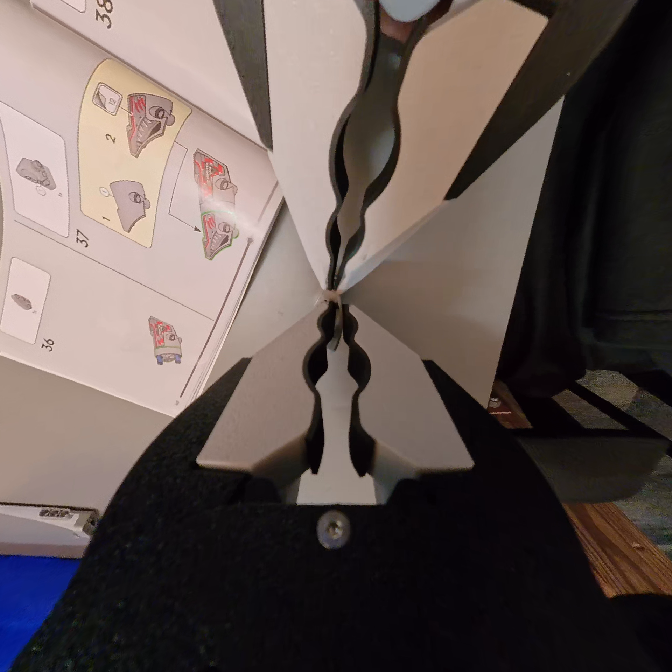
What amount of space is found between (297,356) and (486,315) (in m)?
0.150

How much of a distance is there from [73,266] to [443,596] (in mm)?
225

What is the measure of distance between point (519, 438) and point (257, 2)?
1.143ft

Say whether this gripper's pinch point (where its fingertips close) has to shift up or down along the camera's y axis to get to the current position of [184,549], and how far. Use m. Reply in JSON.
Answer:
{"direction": "down", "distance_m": 0.050}

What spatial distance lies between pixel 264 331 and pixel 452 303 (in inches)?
5.00

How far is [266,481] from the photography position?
0.060 m

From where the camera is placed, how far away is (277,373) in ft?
0.296

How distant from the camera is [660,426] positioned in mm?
1222

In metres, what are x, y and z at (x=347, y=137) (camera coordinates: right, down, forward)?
(0.006, -0.104, 0.148)

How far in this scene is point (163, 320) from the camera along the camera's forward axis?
183 millimetres

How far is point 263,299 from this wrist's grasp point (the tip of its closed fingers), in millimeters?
55

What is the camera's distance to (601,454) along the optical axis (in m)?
0.292

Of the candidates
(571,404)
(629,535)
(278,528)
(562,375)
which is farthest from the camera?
(571,404)

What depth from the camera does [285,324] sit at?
0.189 metres

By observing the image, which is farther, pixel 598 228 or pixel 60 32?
pixel 598 228

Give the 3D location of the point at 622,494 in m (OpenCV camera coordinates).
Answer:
(0.319, 0.177, 0.314)

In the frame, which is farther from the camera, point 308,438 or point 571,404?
point 571,404

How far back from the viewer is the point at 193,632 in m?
0.039

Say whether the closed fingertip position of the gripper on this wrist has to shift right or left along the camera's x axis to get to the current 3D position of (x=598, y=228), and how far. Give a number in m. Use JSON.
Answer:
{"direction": "right", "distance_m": 0.178}

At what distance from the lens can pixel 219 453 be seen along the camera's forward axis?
67mm

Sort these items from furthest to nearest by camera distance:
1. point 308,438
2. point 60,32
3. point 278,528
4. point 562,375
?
1. point 562,375
2. point 60,32
3. point 308,438
4. point 278,528

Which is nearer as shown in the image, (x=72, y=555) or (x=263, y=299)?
(x=263, y=299)

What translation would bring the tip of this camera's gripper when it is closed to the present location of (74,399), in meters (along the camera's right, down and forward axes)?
(-0.190, 0.060, 0.052)

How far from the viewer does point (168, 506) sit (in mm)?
57

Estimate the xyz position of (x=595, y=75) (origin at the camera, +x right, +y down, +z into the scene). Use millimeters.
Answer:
(159, -160, 172)

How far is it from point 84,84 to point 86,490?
0.946 feet

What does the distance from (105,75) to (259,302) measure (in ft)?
0.395
